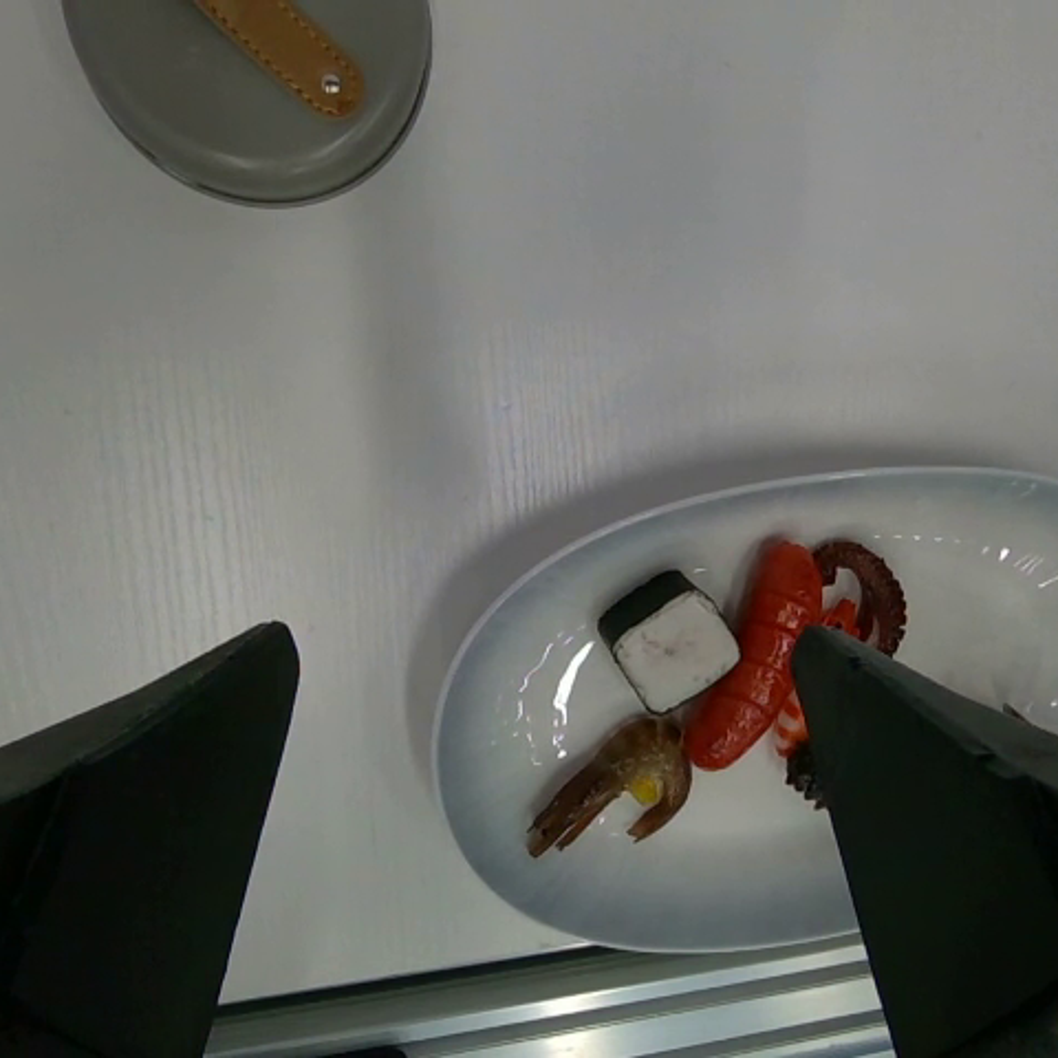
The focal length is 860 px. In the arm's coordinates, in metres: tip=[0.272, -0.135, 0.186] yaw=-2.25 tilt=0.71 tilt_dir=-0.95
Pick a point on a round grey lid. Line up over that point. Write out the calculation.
Round grey lid: at (177, 87)
Where the gripper would land: (451, 501)
Offset right in the image: about -0.082 m
Offset up in the image: about 0.130 m
Image right, in the arm's axes = (cos(yaw), sin(yaw)) = (cos(-2.25), sin(-2.25)) = (-0.628, -0.778)
Image up, in the arm's axes = (-sin(yaw), cos(yaw)) = (0.778, -0.628)
Move = offset right * image right + offset up * image up = -0.082 * (-0.628, -0.778) + 0.130 * (0.778, -0.628) = (0.153, -0.018) m
Target = tip + move = (0.272, -0.135) + (0.153, -0.018) = (0.425, -0.153) m
Distance to move = sqrt(0.153^2 + (-0.018)^2) = 0.154 m
Already lined up (within 0.02 m)? 0.154 >= 0.02, so no
